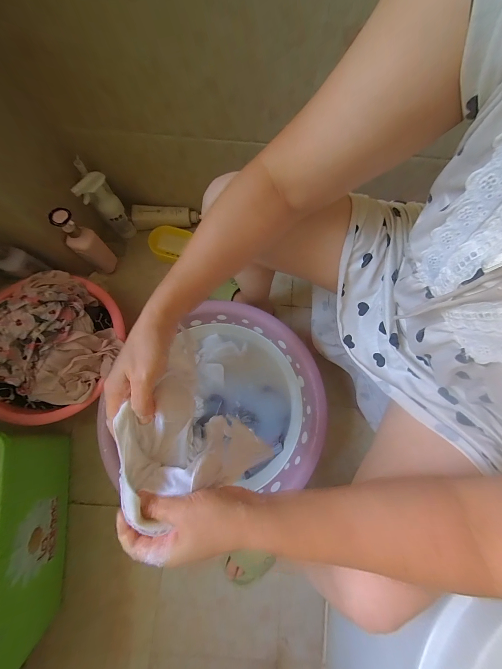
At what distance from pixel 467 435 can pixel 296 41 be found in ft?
2.129

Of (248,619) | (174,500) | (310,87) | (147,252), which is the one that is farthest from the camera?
(147,252)

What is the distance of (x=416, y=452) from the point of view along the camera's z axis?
1.080 ft

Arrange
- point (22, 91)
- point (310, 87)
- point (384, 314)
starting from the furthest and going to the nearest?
point (22, 91), point (310, 87), point (384, 314)

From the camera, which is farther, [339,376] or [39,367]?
[339,376]

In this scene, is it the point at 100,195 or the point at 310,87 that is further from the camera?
the point at 100,195

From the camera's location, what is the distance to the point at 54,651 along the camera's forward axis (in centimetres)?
58.4

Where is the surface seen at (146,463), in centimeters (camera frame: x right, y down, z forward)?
(-11.4, 14.0, 27.2)

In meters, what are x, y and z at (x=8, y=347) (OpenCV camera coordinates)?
(-0.518, 0.028, 0.534)

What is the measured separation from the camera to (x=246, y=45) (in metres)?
0.455

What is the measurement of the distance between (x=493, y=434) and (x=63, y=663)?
101.1 centimetres

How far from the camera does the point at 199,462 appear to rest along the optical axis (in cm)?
26.2

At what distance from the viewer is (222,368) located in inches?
28.15

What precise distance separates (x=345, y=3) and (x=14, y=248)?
0.881m

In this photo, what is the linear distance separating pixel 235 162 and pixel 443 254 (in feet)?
2.116

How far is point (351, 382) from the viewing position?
0.772 m

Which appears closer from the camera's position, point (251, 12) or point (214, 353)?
point (251, 12)

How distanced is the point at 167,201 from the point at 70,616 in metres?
1.151

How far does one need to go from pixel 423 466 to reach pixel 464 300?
0.215m

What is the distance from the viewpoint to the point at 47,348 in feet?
1.810

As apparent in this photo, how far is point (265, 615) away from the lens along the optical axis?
0.636m

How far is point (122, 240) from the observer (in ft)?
2.843

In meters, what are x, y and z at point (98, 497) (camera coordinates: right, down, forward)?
(-0.412, 0.441, 0.679)
